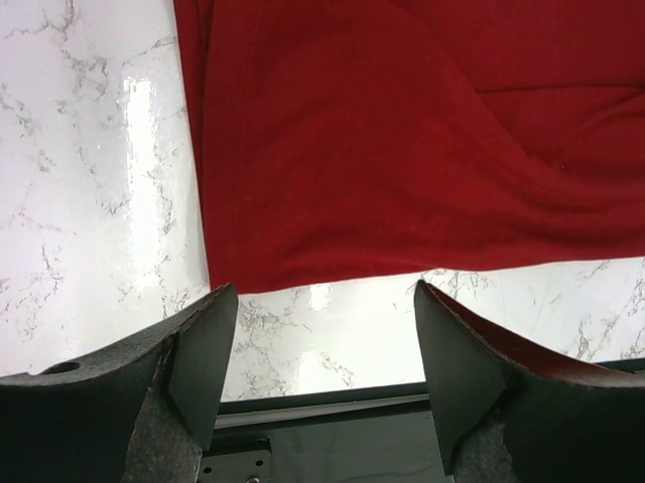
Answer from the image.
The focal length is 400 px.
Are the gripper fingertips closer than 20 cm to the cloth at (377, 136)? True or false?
True.

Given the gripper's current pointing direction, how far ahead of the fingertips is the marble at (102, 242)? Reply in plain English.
The approach depth from the fingertips to the marble at (102, 242) is about 6.9 cm.

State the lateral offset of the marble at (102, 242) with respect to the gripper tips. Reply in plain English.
With respect to the gripper tips, the lateral displacement of the marble at (102, 242) is 13.3 cm left.

